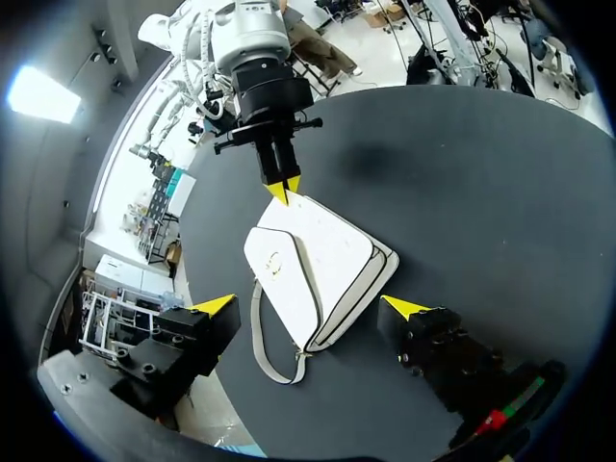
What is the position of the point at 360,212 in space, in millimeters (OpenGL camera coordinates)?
(69, 22, -259)

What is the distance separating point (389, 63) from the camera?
1.630 metres

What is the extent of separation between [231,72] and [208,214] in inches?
24.81

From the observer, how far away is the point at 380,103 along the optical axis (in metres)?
0.302

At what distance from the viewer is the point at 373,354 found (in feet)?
0.589

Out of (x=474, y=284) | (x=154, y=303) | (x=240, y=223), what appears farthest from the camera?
(x=154, y=303)

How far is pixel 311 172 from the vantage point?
1.182ft

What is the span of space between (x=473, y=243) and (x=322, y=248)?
155 mm

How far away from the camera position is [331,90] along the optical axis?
2153mm

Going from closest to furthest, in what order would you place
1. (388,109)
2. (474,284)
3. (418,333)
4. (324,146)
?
(418,333)
(474,284)
(388,109)
(324,146)

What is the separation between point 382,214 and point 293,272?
0.127 metres

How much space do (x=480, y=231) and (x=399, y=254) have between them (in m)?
0.094

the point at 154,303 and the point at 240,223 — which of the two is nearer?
the point at 240,223

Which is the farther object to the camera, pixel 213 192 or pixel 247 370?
pixel 213 192

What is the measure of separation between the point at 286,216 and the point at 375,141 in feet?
0.583

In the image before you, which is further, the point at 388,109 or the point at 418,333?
the point at 388,109

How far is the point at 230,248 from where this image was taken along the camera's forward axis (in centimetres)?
48.0

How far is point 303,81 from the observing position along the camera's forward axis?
0.164 m

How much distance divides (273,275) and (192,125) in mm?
5463

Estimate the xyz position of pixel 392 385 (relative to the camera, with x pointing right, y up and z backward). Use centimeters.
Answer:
(8.7, -16.1, -15.0)

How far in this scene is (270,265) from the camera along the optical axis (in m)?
0.253

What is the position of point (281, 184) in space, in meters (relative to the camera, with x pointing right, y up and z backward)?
(-0.034, 0.059, -0.262)

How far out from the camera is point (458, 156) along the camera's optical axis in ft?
0.601
